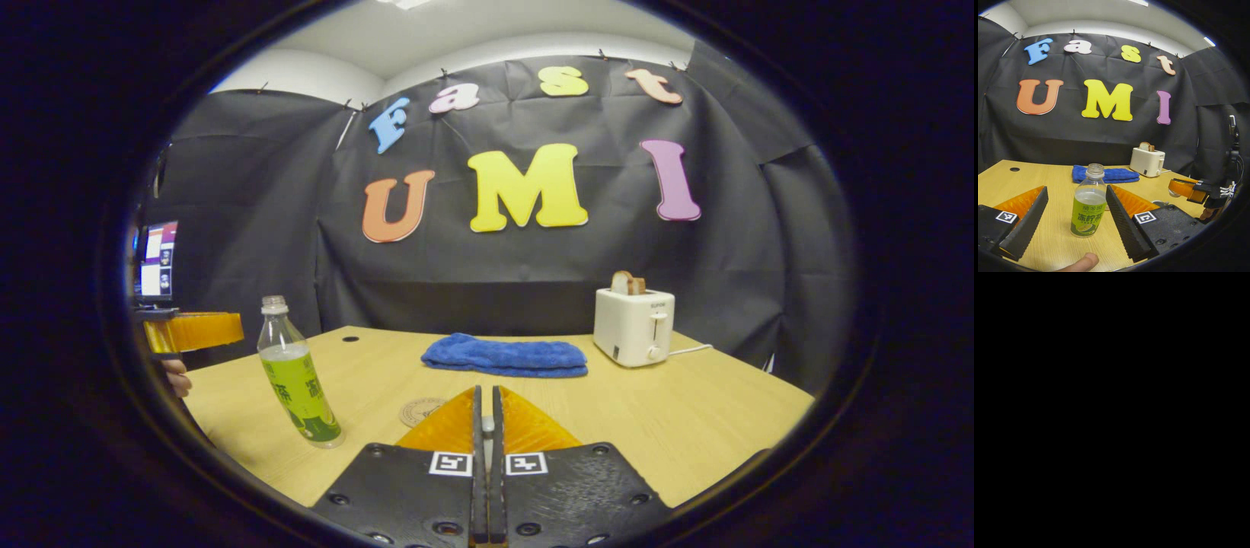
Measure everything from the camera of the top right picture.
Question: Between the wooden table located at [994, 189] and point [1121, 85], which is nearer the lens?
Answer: the wooden table located at [994, 189]

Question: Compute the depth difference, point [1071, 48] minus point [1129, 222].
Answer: about 584 millimeters

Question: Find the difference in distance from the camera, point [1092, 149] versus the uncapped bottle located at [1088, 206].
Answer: about 544 millimeters

